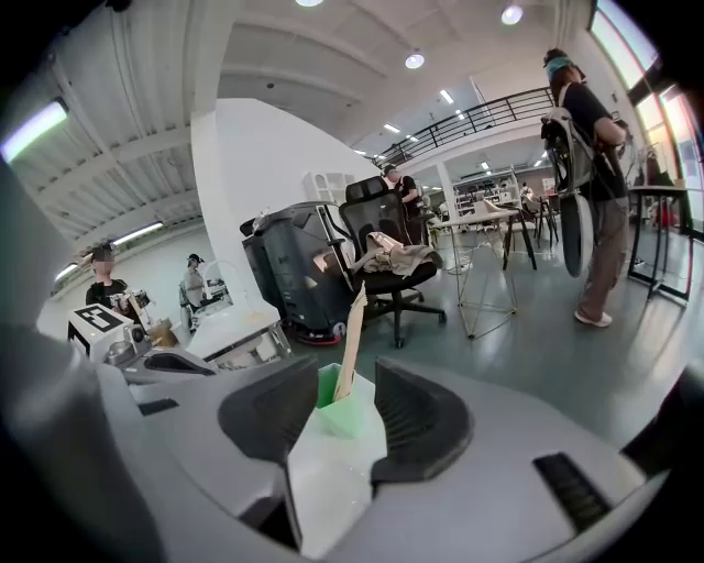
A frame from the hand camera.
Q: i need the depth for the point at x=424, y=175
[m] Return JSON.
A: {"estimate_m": 4.966}
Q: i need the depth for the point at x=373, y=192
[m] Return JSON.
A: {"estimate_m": 1.248}
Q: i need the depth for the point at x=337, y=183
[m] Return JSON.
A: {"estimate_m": 2.631}
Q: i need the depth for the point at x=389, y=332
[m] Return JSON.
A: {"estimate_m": 1.153}
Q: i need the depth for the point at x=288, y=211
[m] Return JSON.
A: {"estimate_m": 1.050}
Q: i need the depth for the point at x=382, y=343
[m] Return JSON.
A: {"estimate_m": 1.059}
